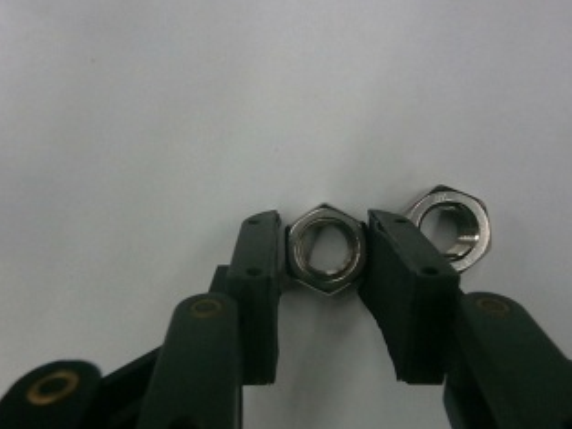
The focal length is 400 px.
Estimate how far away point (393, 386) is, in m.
0.11
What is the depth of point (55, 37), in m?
0.12
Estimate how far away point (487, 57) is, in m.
0.11
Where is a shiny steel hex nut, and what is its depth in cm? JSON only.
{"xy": [446, 199], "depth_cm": 10.4}
